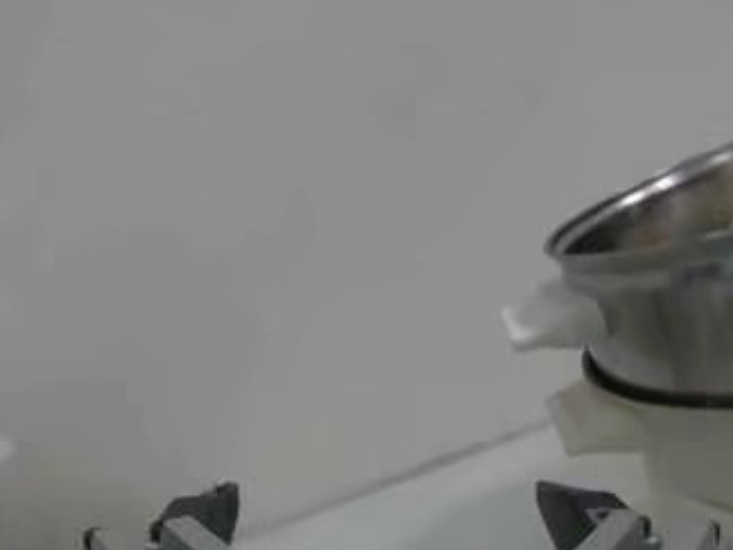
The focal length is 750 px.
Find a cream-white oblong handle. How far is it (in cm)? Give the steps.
Position in the image: (557, 318)
Opposite edges: (512, 340), (591, 301)
Size in the image = sqrt((591 - 512)**2 + (340 - 301)**2) = 88 px
Real size ~ 4.3 cm
Depth = focal length * real size / size in the image = 750 * 4.3 / 88 = 36.6 cm
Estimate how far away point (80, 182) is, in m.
0.749
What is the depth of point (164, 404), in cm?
78.7
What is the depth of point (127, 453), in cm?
79.9
